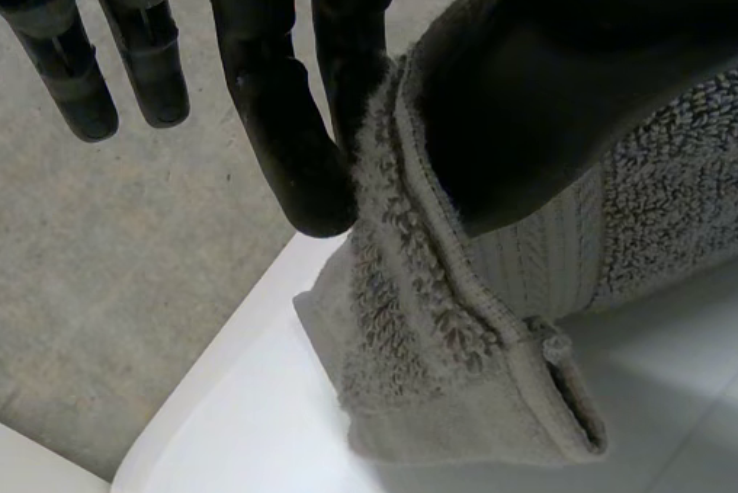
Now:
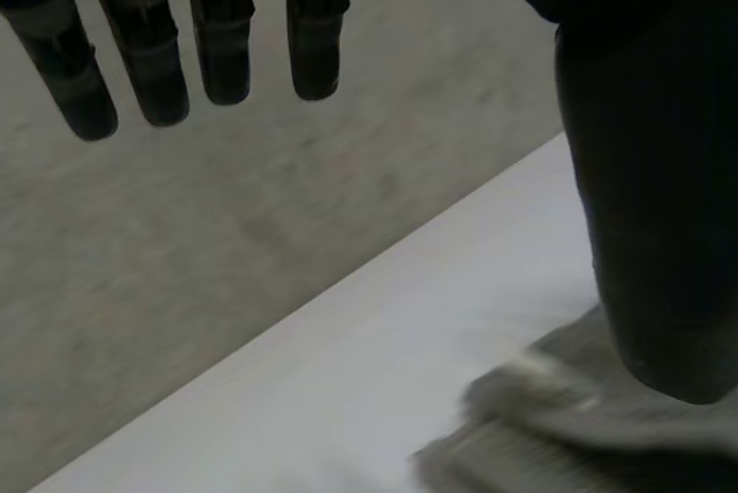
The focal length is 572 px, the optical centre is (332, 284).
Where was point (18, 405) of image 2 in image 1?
[153, 293]
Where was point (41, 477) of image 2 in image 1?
[195, 354]
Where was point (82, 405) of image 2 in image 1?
[209, 280]
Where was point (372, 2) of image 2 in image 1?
out of view
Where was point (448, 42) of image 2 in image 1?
out of view
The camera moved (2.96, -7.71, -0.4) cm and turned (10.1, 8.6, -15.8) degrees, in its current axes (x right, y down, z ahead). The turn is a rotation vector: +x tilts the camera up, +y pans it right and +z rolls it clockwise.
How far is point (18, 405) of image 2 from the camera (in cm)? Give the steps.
In image 1: (153, 293)
Lens distortion: small
Corrected for the turn = (153, 293) rotated by (-10.1, -8.6, 15.8) degrees = (42, 332)
Shift in y = 332 - 405 = -73 px
Pixels from centre = 332 - 284 = 48 px
Depth = (focal length * move down - pixels from centre * move ahead) / shift = (572 * (-7.71) - 48 * (-0.4)) / (-73) = (-4410.12 - (-19.2)) / (-73) = -4390.92 / (-73) = 60.1 cm
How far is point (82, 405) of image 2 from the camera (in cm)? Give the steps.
In image 1: (209, 280)
Lens distortion: small
Corrected for the turn = (209, 280) rotated by (-10.1, -8.6, 15.8) degrees = (107, 335)
Shift in y = 335 - 405 = -70 px
Pixels from centre = 335 - 284 = 51 px
Depth = (focal length * move down - pixels from centre * move ahead) / shift = (572 * (-7.71) - 51 * (-0.4)) / (-70) = (-4410.12 - (-20.4)) / (-70) = -4389.72 / (-70) = 62.7 cm
